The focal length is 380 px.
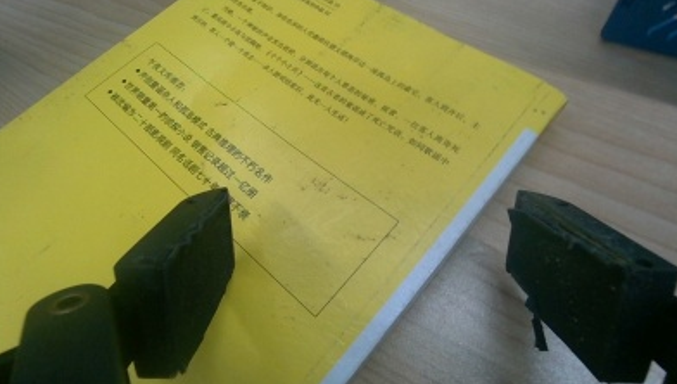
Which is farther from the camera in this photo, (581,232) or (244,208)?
(244,208)

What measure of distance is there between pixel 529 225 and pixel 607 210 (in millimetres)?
54

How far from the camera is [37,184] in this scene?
111mm

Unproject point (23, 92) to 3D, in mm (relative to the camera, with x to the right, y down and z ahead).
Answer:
(-151, -48, 178)

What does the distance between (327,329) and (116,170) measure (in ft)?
0.249

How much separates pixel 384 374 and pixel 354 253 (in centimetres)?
3.2

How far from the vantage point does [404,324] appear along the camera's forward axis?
0.339 feet

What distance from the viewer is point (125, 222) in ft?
0.327

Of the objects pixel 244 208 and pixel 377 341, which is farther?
pixel 244 208

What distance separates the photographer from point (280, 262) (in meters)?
0.101

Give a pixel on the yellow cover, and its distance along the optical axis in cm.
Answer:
(258,130), 12.3 cm

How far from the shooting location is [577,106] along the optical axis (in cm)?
13.4

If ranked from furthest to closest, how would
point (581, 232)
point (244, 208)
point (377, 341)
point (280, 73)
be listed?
point (280, 73)
point (244, 208)
point (377, 341)
point (581, 232)

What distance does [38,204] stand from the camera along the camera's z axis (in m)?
0.104

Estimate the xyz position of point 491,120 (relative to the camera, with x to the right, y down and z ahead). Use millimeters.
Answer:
(48, -22, 117)

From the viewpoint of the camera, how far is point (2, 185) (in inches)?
4.73

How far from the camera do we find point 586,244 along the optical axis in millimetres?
65

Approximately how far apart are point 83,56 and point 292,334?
184 mm
